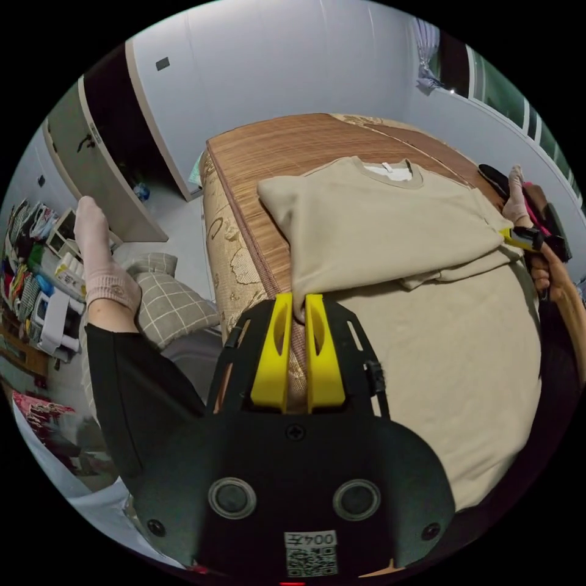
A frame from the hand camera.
depth reading for the surface at (406, 295) (meters): 0.190
depth reading for the surface at (172, 164) (meters): 0.971
depth reading for the surface at (192, 202) (meters): 1.314
depth reading for the surface at (449, 254) (meters): 0.180
depth reading for the surface at (210, 365) (meters): 0.424
